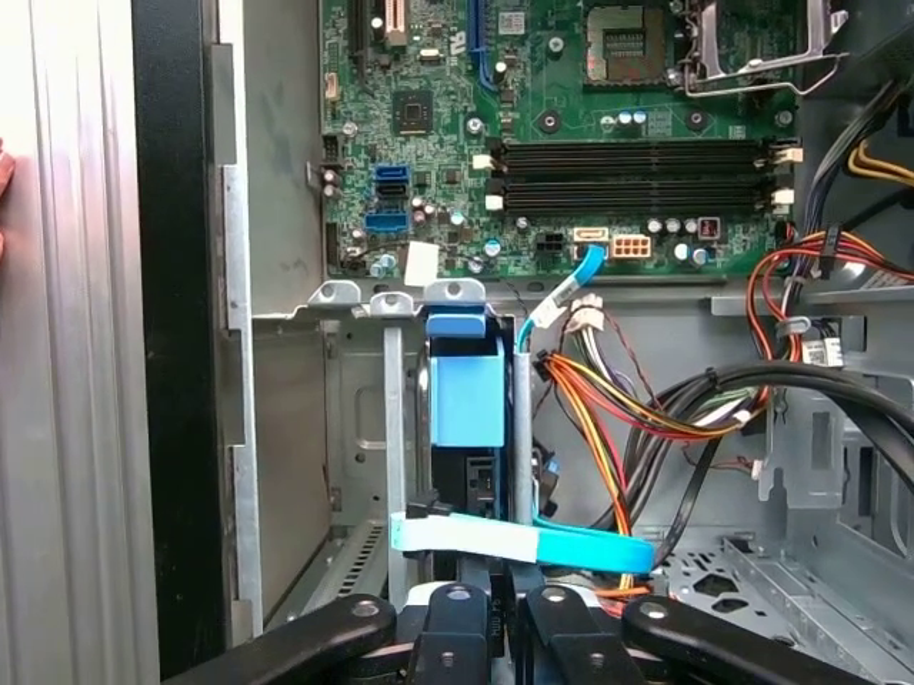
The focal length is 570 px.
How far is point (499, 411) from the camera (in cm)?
16.4
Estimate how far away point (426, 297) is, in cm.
16.2
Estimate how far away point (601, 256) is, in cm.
26.1
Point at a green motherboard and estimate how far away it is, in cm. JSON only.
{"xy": [452, 96], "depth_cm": 30.0}
